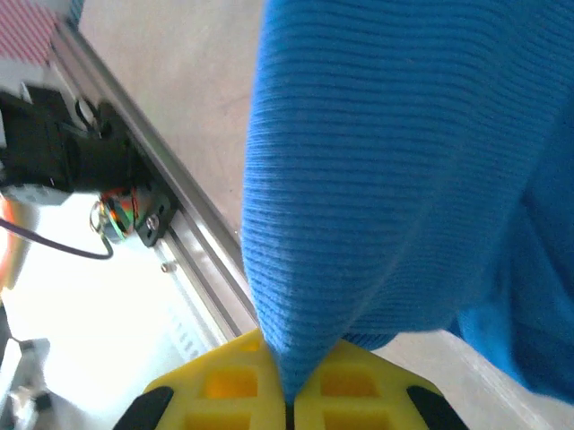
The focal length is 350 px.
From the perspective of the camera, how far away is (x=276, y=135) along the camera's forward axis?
0.070 m

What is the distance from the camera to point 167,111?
0.359 metres

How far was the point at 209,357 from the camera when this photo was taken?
7.4cm

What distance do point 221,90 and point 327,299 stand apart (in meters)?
0.276

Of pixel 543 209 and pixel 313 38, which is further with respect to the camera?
pixel 543 209

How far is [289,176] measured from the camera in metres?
0.070

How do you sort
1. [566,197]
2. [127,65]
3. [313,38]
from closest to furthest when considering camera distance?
1. [313,38]
2. [566,197]
3. [127,65]

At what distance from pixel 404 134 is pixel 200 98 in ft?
0.943

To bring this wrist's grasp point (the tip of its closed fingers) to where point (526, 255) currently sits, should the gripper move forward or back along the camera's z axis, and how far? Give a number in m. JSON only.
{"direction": "forward", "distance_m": 0.070}

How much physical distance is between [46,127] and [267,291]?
1.088 ft

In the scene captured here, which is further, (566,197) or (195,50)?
(195,50)

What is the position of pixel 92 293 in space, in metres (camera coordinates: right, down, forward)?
(-0.264, 0.107, 0.486)

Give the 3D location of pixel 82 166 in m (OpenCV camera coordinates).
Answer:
(-0.193, -0.049, 0.339)

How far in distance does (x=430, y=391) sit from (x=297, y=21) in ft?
0.234

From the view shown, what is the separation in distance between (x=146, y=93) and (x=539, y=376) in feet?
1.323

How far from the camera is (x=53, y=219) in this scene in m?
0.567

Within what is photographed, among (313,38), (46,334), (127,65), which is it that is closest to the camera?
(313,38)

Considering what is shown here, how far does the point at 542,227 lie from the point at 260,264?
15.0cm

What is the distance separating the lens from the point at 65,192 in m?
0.327

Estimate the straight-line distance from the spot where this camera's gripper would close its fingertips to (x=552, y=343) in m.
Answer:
0.139

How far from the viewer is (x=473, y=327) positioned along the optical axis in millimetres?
176

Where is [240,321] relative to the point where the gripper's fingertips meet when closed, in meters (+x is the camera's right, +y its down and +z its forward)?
(-0.038, 0.056, 0.211)

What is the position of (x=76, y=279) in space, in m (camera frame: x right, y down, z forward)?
(-0.307, 0.095, 0.520)

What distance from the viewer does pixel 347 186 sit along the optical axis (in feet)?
0.233

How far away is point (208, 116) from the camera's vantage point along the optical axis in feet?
1.045

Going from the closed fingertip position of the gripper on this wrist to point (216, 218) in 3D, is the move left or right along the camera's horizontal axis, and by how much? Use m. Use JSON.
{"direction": "left", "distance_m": 0.061}

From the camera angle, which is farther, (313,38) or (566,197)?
(566,197)
